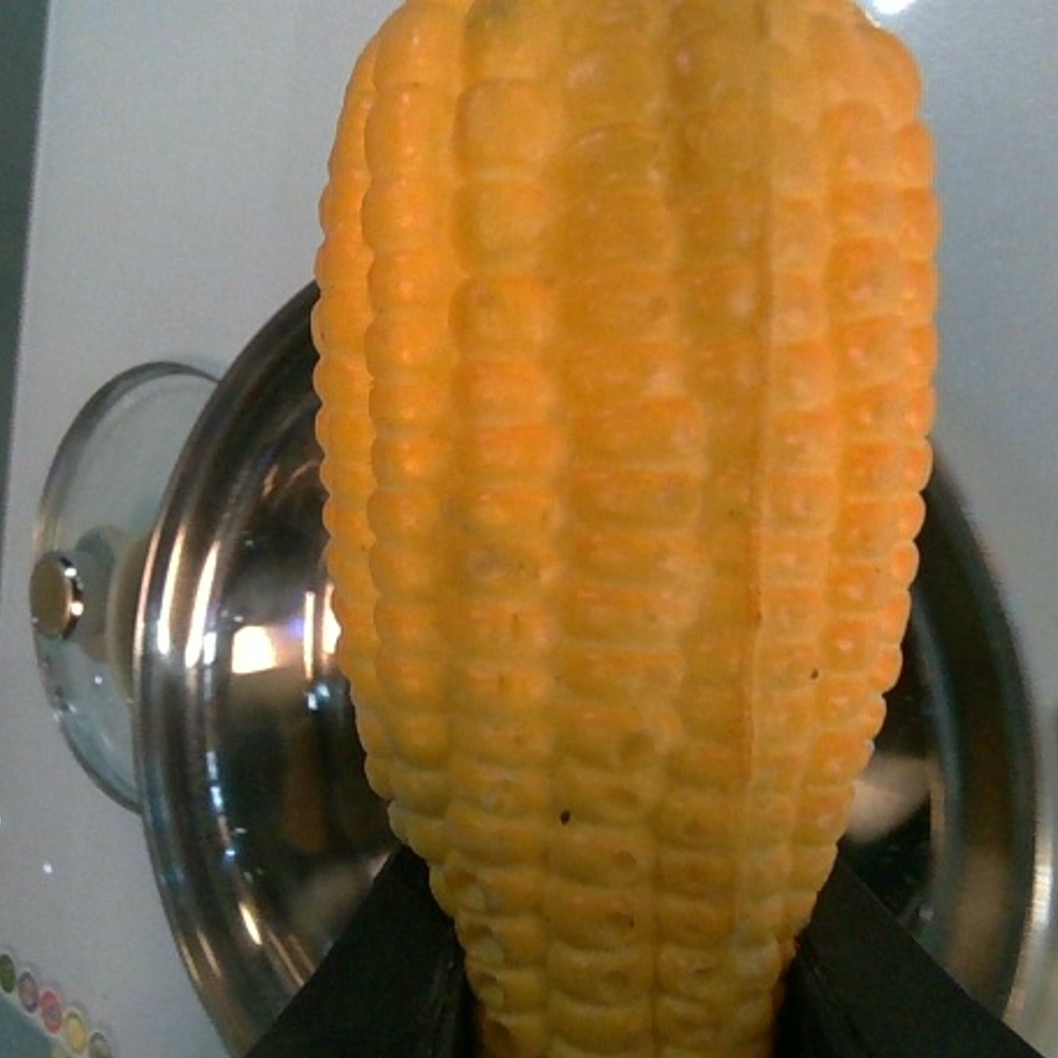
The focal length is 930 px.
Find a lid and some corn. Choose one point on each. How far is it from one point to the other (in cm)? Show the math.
Lid: at (121, 441), depth ~ 49.6 cm
Corn: at (627, 256), depth ~ 6.1 cm
Gap in the image plane ~ 22.8 cm
Depth gap = 49.6 - 6.1 = 43.5 cm
Straight-line distance = sqrt(gap in the image plane**2 + depth gap**2) = sqrt(22.8**2 + 43.5**2) = 49.1 cm
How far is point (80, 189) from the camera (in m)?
0.520
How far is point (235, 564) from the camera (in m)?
0.280
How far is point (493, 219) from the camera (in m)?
0.063
